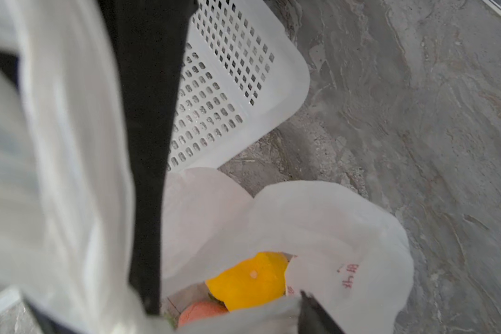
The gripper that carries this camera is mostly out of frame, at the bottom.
- What's the lateral misalignment of the basket at (245, 74) relative to the jaws? Tell me briefly.
- About 40 millimeters to the right, I think.
- With 130 millimeters more along my pointing direction, would I still be short of the basket at (245, 74)? Return a boolean.
- True
